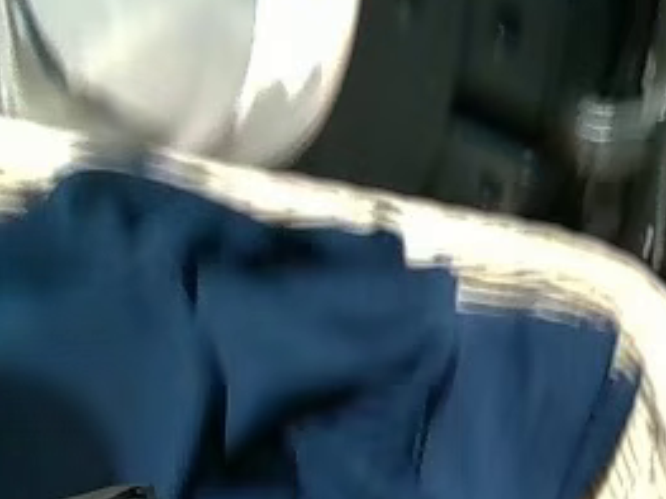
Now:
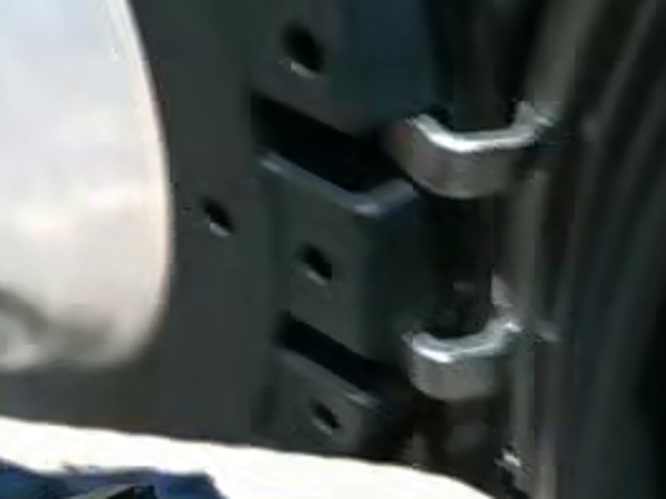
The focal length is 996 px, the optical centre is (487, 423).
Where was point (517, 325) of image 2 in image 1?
out of view
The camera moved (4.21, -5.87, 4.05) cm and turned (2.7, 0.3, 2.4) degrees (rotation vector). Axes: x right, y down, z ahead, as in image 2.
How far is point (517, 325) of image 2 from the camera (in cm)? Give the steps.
Match in image 1: out of view, so can't triangulate
Estimated depth ≈ 26.8 cm
